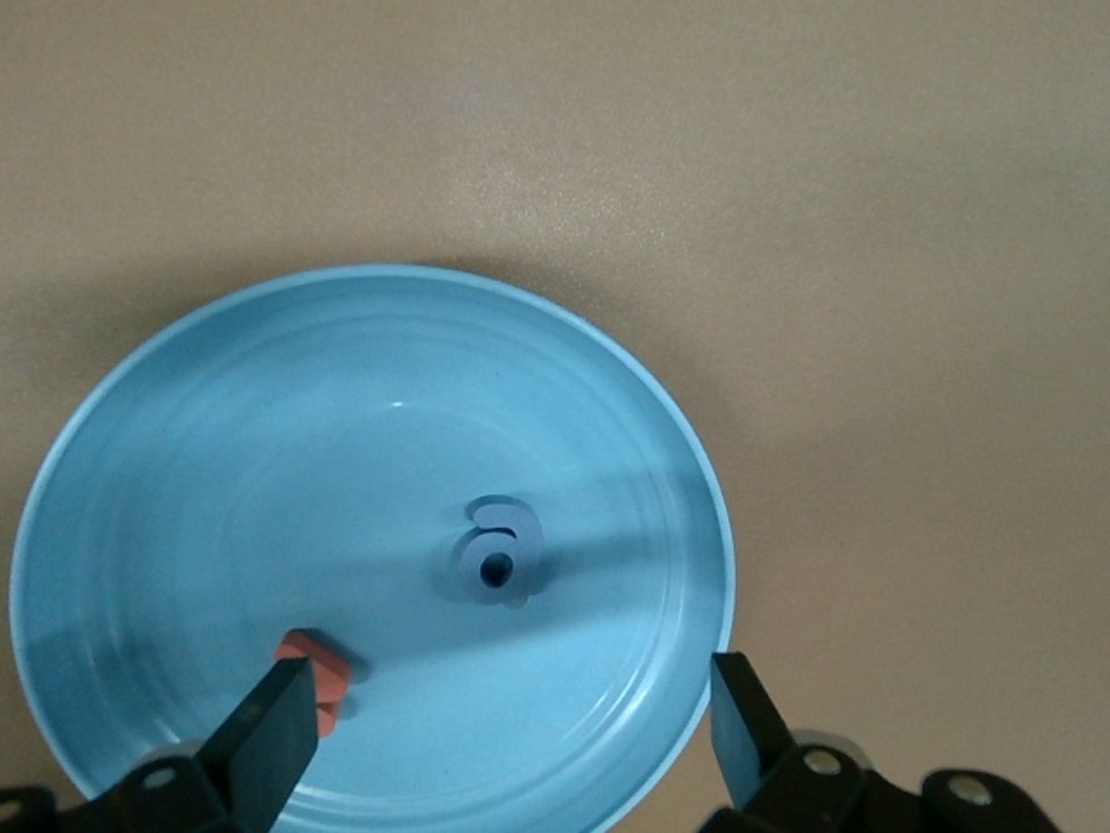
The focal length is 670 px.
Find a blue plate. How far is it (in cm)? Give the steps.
Pixel: (261, 453)
Endpoints: (14, 550), (732, 550)
Size in pixels = 732 - 14 = 718 px
Physical size ~ 19.2 cm
Distance = focal length * physical size / size in pixels = 670 * 19.2 / 718 = 17.9 cm
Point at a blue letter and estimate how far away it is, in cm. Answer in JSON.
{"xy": [502, 556], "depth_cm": 20.7}
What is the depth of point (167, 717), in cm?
20.0
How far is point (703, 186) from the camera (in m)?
0.20
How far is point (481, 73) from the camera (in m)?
0.19
